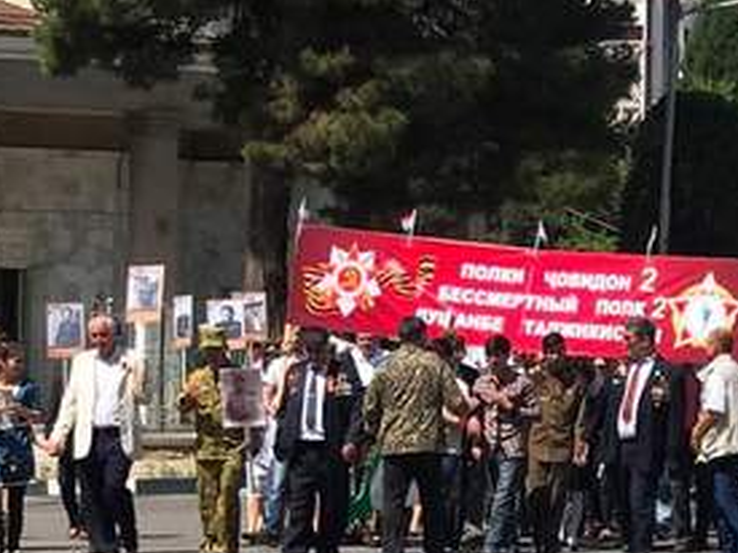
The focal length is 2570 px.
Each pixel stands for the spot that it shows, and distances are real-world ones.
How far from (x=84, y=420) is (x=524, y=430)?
3459mm

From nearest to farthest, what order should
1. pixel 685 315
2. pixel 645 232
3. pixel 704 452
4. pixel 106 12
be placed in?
1. pixel 704 452
2. pixel 685 315
3. pixel 106 12
4. pixel 645 232

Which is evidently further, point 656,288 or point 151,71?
point 151,71

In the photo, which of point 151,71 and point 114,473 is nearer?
point 114,473

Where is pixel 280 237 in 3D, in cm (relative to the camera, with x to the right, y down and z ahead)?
(-126, -55, 3678)

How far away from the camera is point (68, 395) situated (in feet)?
66.1

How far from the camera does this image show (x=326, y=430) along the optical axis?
19757 mm

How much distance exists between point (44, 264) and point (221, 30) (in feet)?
35.4

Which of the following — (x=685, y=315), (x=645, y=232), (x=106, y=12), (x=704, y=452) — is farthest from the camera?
(x=645, y=232)

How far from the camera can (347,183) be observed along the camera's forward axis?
35378mm

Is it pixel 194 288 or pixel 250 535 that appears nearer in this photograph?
pixel 250 535

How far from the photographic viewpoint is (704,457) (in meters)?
18.9

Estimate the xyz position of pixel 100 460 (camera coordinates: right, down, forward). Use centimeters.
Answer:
(-208, 143, 2010)

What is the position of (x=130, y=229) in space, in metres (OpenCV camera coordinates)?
(-4.08, -0.80, 44.35)

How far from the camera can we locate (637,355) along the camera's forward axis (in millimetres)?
19454

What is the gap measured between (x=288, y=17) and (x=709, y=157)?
1723cm

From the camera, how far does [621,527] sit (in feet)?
73.5

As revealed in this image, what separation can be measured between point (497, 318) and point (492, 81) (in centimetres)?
1370

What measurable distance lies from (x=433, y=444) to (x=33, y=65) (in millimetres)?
24590

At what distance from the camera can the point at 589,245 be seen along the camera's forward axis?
7755 cm

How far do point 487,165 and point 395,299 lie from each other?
45.9 feet

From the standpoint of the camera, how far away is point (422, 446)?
61.9ft

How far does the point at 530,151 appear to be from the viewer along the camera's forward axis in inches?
1463
